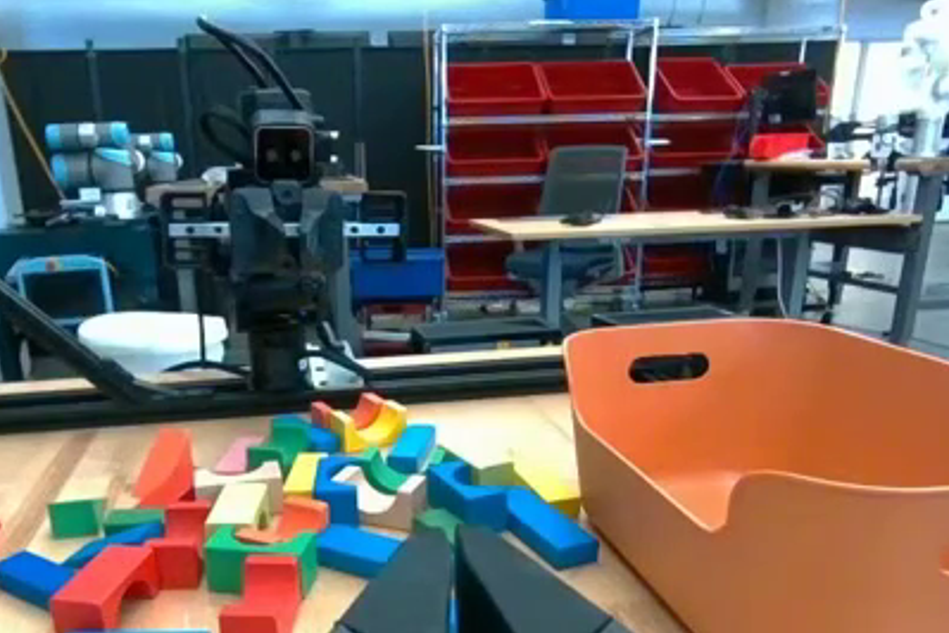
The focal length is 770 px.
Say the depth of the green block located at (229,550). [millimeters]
The depth at the green block located at (229,550) is 435 mm.
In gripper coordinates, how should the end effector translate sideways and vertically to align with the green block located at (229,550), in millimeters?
The sideways and vertical offset from the gripper's axis to the green block located at (229,550) is 93 mm to the left and 165 mm down.
